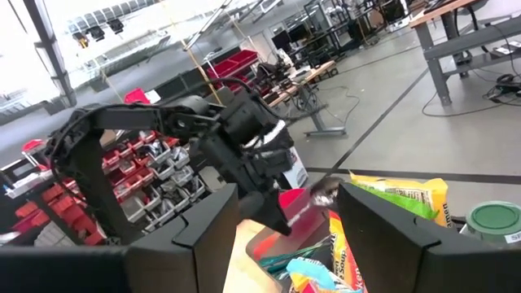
If the next step is backing off from the green-lidded jar at (494, 216), which way, right or left in the camera image, should the gripper head?
(A) left (B) right
(A) left

Is the gripper's right side, from the camera's view, the side facing the packet at (427, 192)?
(A) no (B) yes
(B) yes

Are both of these false from the camera's view: 'the green-lidded jar at (494, 216) is left of the gripper' and 'the gripper is right of the green-lidded jar at (494, 216)'?
(A) yes (B) no
(A) yes

